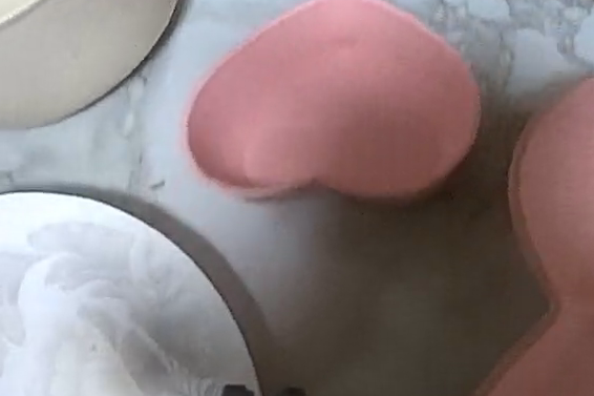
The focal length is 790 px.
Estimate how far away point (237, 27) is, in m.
0.248
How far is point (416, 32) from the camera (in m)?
0.201
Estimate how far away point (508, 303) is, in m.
0.180
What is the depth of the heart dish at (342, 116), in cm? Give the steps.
Real size ≈ 7.6 cm
Edges: (195, 90), (480, 98)
Apparent size = sqrt((480 - 195)^2 + (98 - 90)^2) = 285 px
Distance = focal length * real size / apparent size = 790 * 7.6 / 285 = 21.1 cm
